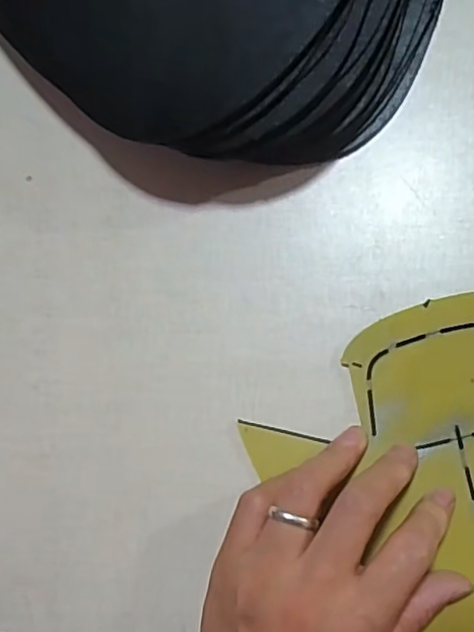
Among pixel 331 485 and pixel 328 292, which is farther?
pixel 328 292

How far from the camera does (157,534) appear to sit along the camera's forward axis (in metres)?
0.306

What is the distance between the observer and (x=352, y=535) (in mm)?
236

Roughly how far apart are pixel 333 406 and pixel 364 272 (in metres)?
0.068

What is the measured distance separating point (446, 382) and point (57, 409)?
19.7 cm

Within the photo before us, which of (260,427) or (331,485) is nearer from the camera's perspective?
(331,485)

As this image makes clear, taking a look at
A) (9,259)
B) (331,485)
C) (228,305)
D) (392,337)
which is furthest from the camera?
(9,259)

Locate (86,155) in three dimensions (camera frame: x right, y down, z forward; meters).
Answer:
(-0.073, -0.078, 0.343)

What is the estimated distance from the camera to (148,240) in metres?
0.330

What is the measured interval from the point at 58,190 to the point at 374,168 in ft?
0.534

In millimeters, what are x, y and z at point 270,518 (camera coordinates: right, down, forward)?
(15, 88, 253)

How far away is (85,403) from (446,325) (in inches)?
7.29

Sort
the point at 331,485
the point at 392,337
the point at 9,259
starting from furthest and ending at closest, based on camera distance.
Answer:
the point at 9,259
the point at 392,337
the point at 331,485

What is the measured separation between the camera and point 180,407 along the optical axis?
1.027 feet

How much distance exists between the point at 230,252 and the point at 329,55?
3.89 inches

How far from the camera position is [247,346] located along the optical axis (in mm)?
307

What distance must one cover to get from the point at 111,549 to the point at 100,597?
2.5 cm

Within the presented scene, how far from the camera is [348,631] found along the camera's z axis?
0.740ft

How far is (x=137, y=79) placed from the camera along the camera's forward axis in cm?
29.5

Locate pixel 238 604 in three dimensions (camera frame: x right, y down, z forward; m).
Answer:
(0.001, 0.124, 0.248)

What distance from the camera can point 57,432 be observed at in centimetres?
32.8

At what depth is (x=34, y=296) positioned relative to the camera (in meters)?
0.341

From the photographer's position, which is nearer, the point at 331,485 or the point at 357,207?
the point at 331,485
